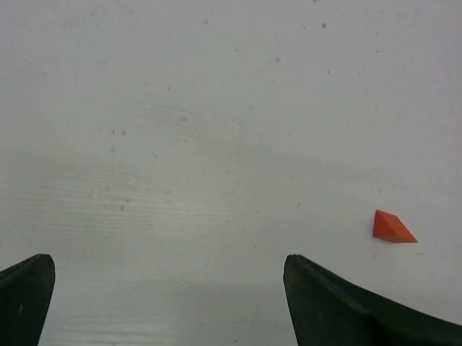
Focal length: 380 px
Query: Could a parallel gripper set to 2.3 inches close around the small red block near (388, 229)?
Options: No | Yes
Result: Yes
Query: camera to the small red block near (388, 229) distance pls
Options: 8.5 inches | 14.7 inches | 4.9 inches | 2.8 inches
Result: 14.7 inches
